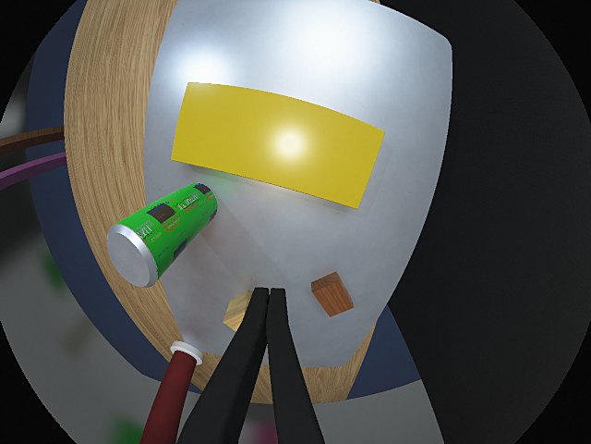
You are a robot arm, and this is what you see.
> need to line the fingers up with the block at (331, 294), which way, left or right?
right
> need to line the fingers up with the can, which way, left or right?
left
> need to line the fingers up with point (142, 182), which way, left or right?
left
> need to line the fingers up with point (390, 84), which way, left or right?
right
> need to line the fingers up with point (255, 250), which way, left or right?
left
